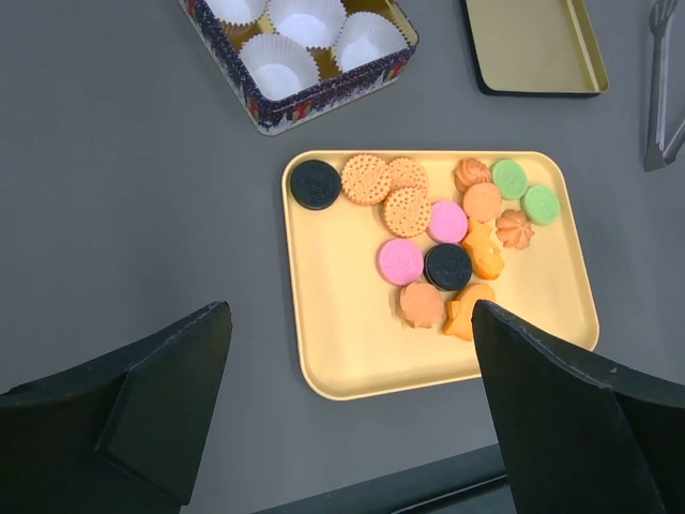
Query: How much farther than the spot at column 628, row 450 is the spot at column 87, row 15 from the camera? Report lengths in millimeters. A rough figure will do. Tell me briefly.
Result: Roughly 303 mm.
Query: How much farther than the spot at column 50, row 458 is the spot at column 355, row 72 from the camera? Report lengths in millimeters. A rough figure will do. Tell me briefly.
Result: Roughly 302 mm.
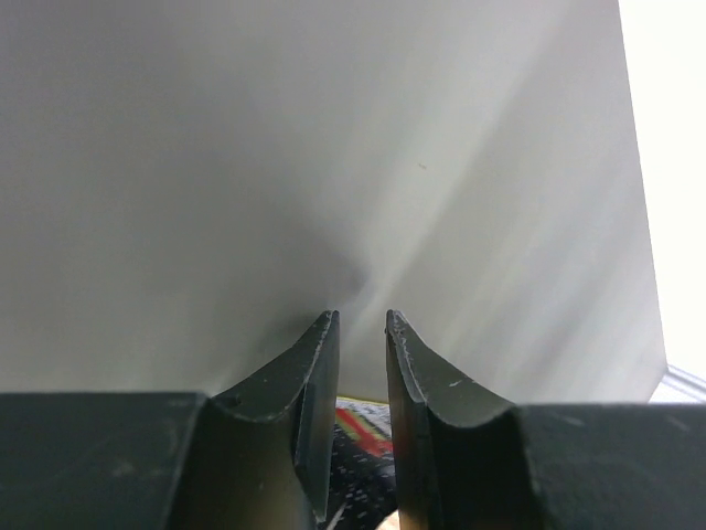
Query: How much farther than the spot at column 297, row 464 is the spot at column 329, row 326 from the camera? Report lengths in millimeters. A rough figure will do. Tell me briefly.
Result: Roughly 63 mm.
